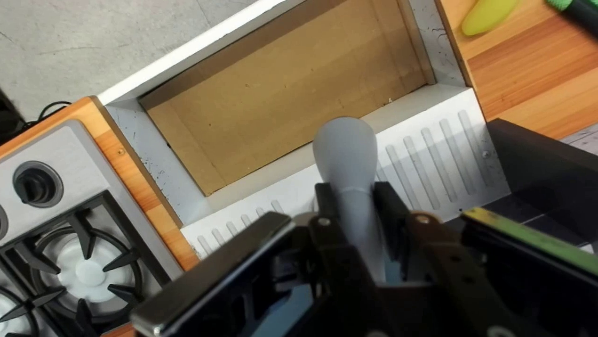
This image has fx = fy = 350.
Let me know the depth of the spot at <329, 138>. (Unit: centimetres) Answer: About 19.0 cm.
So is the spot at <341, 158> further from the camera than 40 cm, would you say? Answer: no
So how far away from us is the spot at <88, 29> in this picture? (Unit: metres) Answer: I'd say 0.840 m.
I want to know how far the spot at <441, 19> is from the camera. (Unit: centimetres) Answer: It's roughly 31.0 cm from the lens.
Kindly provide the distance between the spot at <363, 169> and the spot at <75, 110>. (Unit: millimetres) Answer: I get 298 mm.
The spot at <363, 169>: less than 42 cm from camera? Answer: yes
